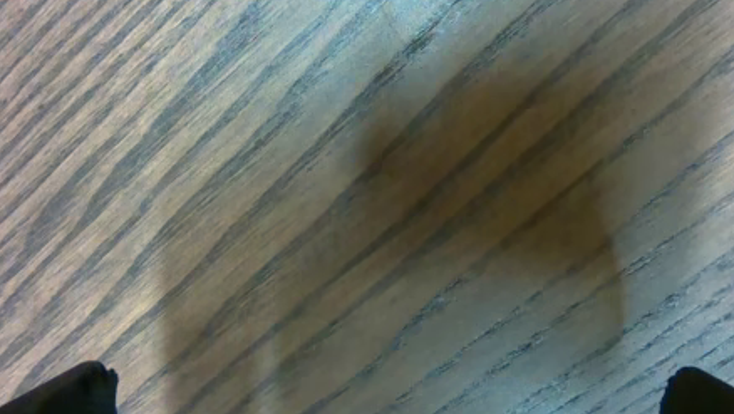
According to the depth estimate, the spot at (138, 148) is 4.7 inches from the camera.
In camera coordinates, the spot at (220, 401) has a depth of 5.1 inches.
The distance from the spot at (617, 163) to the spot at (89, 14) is 4.4 inches.
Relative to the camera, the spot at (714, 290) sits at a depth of 4.1 inches.
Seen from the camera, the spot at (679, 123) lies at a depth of 3.8 inches.
